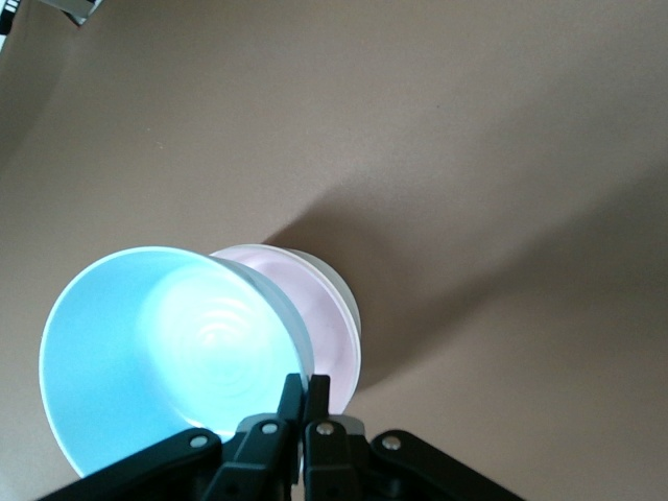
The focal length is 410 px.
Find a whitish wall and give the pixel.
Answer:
(339, 280)

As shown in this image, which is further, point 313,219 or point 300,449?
point 313,219

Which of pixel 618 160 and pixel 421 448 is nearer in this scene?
pixel 421 448

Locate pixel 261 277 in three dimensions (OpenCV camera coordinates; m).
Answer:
(-0.032, 0.011, 0.172)

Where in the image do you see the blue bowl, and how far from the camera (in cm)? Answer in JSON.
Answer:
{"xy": [157, 344], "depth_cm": 19.0}

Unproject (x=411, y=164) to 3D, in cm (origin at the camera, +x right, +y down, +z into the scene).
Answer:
(4.4, -5.1, 23.5)

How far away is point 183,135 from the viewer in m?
0.277

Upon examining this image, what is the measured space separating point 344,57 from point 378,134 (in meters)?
0.049

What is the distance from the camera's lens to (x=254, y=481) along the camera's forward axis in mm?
89

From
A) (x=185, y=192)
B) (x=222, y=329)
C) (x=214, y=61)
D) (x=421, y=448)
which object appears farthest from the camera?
(x=185, y=192)

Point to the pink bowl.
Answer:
(332, 344)

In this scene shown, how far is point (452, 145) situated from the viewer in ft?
0.745

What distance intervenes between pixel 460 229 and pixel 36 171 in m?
0.329

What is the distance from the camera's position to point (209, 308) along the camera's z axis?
0.609 feet

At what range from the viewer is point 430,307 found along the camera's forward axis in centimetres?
24.6

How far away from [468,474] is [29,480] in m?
0.464

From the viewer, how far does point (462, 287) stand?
0.238 meters

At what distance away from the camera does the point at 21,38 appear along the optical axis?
0.997 ft

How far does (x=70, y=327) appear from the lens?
0.162 metres

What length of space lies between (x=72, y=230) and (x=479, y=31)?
32.1cm
